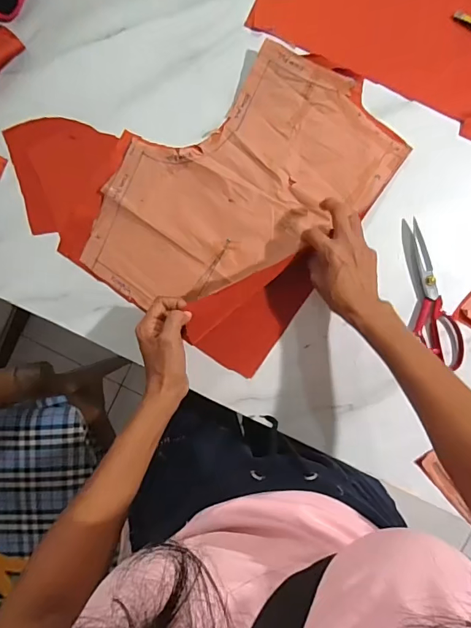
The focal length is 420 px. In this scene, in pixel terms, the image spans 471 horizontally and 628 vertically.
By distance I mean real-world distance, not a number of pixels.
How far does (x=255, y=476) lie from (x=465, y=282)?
380mm

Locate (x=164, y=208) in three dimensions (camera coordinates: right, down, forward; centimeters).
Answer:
(-9.7, -14.3, 57.2)

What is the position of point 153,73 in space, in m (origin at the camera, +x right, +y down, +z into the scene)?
(-0.111, -0.325, 0.571)

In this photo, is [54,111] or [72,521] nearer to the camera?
[72,521]

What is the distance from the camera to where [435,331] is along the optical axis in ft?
1.837

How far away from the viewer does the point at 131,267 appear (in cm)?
58.1

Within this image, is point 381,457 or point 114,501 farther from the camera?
point 381,457

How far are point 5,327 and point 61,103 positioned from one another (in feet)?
2.862

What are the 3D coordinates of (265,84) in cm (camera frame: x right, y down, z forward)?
(3.9, -29.8, 55.0)

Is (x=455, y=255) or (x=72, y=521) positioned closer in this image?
(x=72, y=521)

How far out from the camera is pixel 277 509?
0.340m

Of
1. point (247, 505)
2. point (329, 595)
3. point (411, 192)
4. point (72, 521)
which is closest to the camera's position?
point (329, 595)

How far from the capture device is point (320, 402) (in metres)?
0.573

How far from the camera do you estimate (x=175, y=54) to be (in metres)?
0.568

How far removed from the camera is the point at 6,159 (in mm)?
582

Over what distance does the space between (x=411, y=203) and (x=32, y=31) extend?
55.2cm

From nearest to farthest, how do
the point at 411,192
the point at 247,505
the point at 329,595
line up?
the point at 329,595, the point at 247,505, the point at 411,192

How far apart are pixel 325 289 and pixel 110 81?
40.2cm

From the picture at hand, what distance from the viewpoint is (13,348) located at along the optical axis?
1.359 meters

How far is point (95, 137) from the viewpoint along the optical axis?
572 mm

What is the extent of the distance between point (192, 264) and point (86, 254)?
14.6 centimetres

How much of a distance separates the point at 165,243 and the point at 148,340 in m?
0.163

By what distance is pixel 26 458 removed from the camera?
0.854 meters
